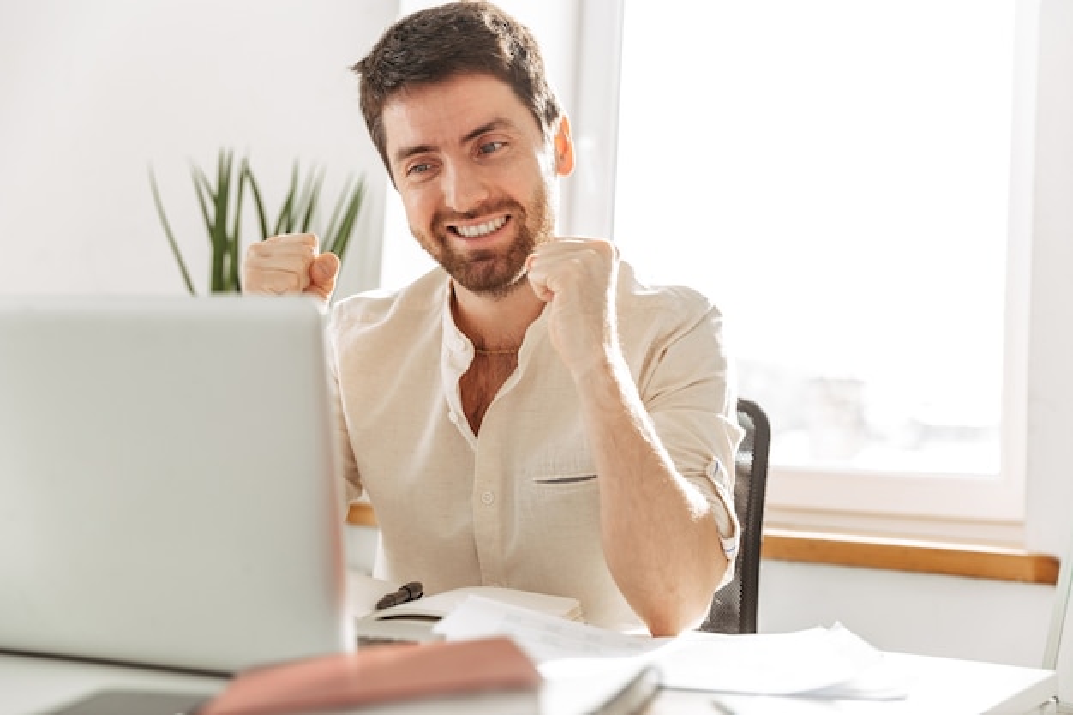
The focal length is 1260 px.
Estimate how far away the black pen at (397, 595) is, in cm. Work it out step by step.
Opposite edges: (374, 605), (423, 587)
Physical size across the line of sight: about 5.4 cm
Size in pixels = sqrt((423 - 374)^2 + (605 - 587)^2) = 52 px
Distance = focal length * physical size / size in pixels = 1260 * 5.4 / 52 = 130.8 cm
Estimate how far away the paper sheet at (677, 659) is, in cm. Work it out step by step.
Opposite edges: (434, 629), (897, 668)
Physical size across the line of sight: about 39.1 cm
Size in pixels = sqrt((897 - 434)^2 + (668 - 629)^2) = 465 px
Distance = focal length * physical size / size in pixels = 1260 * 39.1 / 465 = 105.9 cm
